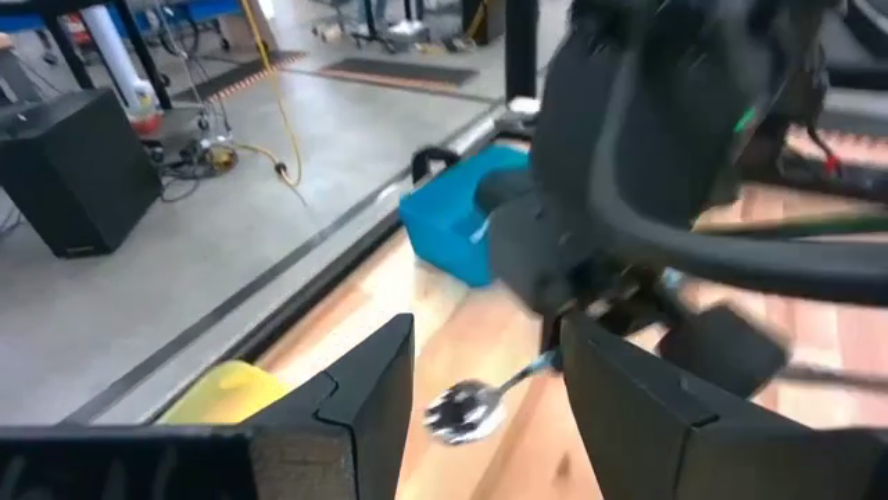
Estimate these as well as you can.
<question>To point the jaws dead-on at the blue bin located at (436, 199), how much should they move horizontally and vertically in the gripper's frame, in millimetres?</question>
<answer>Left by 25 millimetres, down by 64 millimetres.</answer>
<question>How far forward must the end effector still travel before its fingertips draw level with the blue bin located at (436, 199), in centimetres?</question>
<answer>42.0 centimetres.</answer>
